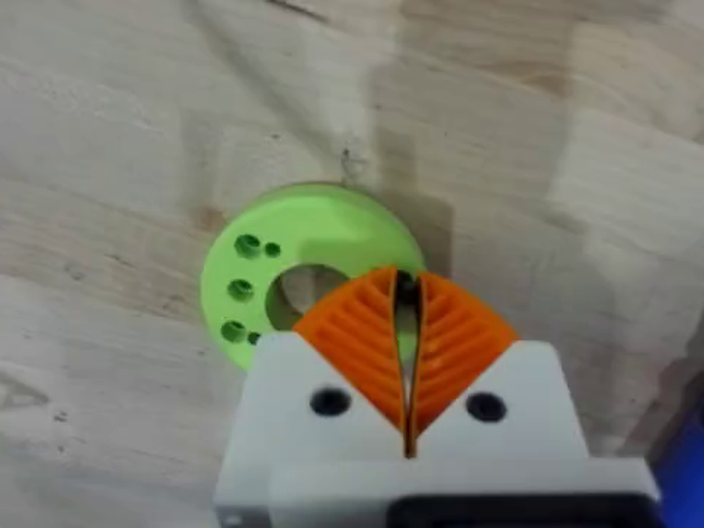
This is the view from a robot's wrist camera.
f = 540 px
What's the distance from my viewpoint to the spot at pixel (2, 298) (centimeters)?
24.4 cm
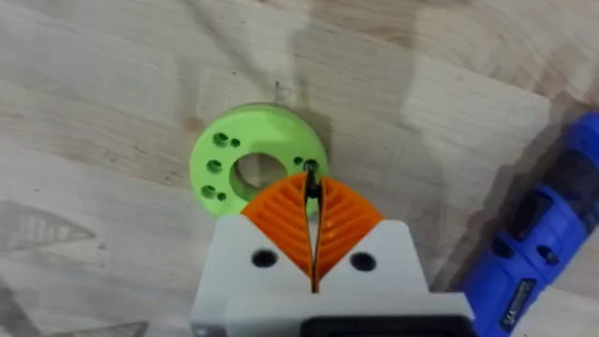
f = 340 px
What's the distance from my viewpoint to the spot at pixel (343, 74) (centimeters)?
21.1 cm
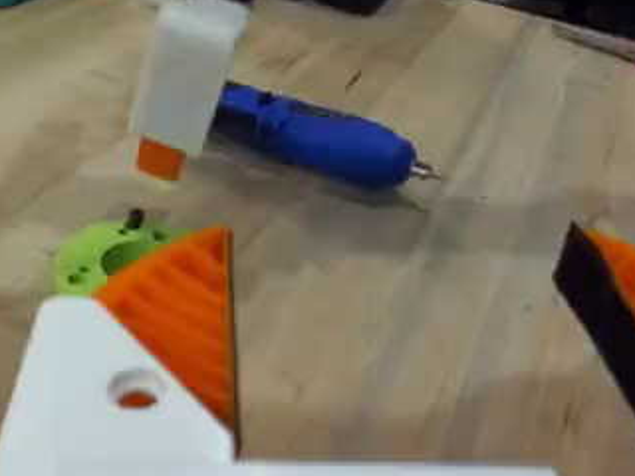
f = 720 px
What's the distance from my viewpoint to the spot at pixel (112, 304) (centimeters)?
12.7 cm
